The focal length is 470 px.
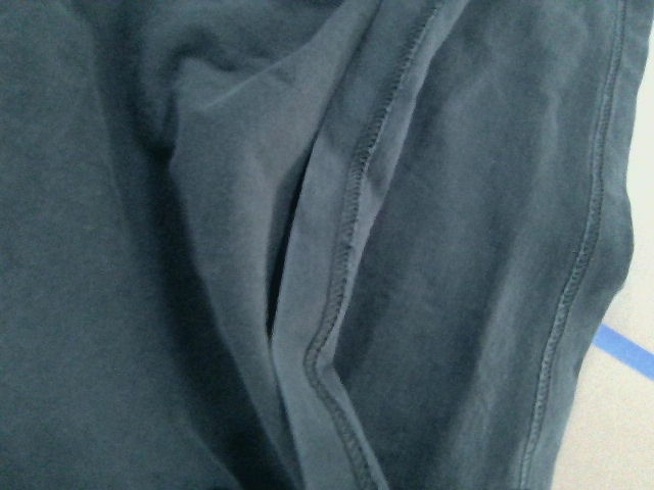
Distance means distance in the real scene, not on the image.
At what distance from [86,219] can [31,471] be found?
7.6 cm

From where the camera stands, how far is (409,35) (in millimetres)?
193

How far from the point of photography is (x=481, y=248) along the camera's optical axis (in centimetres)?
18.3

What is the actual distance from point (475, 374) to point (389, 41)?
134 mm

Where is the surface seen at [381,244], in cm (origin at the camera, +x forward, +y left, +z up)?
(17.7, -2.0, 0.0)

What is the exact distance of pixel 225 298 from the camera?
0.498ft

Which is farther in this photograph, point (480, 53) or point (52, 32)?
point (480, 53)

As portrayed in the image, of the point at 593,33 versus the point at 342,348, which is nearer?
the point at 342,348

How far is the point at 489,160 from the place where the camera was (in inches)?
7.58

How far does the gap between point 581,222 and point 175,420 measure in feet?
0.555

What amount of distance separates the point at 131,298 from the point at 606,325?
7.14 inches

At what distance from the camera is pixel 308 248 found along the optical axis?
162 millimetres

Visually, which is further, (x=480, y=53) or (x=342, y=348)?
(x=480, y=53)

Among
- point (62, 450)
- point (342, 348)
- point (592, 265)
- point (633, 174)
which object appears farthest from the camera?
point (633, 174)

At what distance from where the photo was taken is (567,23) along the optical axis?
8.54 inches

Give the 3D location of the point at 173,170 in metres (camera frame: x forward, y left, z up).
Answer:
(0.162, 0.053, 0.025)

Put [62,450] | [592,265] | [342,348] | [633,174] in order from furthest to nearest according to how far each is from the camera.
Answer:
1. [633,174]
2. [592,265]
3. [342,348]
4. [62,450]

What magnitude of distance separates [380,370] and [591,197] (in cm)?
11.3

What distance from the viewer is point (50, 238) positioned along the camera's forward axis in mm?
151

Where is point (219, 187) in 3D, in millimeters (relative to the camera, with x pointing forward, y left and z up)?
(157, 36, 19)

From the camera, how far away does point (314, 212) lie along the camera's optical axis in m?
0.167

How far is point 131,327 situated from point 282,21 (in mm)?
130

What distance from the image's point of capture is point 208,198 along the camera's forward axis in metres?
0.157
